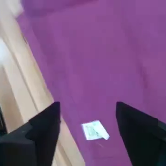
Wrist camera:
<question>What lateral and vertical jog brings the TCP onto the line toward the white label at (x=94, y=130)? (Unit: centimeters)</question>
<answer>right 1.9cm, down 9.5cm</answer>
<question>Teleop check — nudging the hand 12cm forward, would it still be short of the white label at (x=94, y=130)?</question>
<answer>no</answer>
